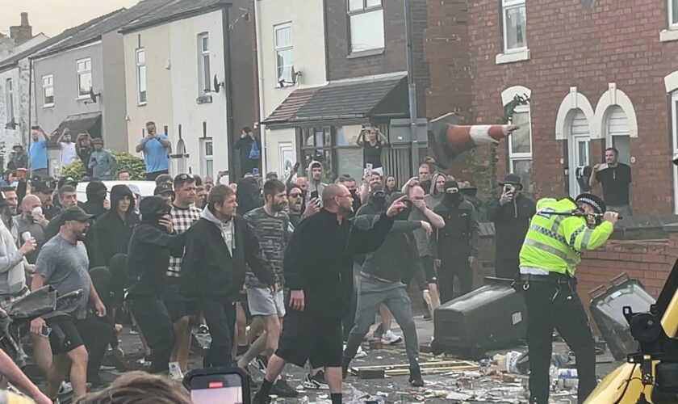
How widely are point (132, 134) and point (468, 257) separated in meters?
23.6

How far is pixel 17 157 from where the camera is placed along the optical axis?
2975 centimetres

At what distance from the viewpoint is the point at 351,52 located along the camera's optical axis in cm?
2642

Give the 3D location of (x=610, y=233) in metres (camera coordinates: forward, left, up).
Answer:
(9.40, -2.03, -0.23)

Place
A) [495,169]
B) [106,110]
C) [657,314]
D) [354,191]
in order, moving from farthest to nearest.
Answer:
[106,110], [495,169], [354,191], [657,314]

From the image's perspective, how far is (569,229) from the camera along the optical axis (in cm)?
980

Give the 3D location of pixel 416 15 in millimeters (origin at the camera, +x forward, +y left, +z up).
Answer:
(24500, -1498, 3616)

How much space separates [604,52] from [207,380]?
17.2 meters

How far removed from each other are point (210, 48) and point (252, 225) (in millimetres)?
21274

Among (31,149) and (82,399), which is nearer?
(82,399)

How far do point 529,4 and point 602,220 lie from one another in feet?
39.9

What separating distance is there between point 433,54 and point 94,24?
26.3m

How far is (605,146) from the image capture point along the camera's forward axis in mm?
20047

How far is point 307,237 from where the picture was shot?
1036cm

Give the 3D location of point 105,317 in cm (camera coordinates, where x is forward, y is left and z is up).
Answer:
(1200, 222, -109)

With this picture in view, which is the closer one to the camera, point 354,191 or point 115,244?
point 115,244

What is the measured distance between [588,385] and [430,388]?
2.12m

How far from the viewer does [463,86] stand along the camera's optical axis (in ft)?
81.2

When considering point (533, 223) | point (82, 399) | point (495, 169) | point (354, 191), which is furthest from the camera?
point (495, 169)

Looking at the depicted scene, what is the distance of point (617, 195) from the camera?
18250 mm

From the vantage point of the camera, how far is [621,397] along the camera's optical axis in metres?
4.60

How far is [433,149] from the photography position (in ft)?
73.7

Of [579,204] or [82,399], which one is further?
[579,204]
